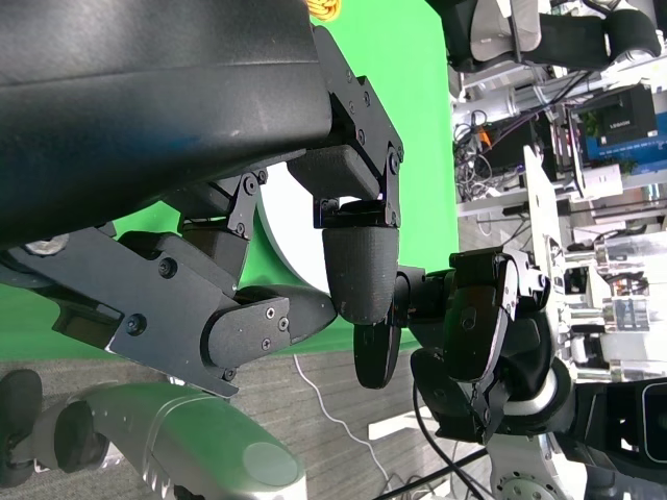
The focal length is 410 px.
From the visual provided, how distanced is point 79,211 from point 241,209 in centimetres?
8.5

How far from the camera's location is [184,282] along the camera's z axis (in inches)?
3.48

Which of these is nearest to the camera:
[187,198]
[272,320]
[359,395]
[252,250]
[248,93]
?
[248,93]

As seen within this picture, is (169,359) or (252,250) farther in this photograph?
(252,250)

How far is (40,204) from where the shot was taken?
5.1 centimetres

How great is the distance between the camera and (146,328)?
8.0 centimetres

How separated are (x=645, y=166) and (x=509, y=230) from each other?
1.14m

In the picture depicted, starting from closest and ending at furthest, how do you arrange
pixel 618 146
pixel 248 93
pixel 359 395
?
1. pixel 248 93
2. pixel 359 395
3. pixel 618 146

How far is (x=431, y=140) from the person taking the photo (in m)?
0.68

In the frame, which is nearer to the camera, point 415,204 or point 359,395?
point 415,204

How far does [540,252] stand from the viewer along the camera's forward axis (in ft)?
4.59

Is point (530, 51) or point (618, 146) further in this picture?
point (618, 146)

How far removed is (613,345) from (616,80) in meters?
1.64

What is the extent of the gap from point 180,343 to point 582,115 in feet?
11.97

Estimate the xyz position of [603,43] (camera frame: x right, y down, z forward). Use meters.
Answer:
(1.175, -0.924, 1.797)

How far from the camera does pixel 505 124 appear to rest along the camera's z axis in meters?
2.65

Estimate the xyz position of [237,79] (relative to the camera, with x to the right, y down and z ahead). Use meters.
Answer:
(-0.016, -0.027, 0.064)

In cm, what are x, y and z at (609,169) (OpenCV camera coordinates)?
(210.2, -63.5, 315.9)

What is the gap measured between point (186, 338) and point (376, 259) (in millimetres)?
64

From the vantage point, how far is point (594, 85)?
2.27 m

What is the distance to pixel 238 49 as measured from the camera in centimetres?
6.5

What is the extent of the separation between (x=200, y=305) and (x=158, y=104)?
4.9cm

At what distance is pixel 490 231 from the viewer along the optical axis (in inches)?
132.08
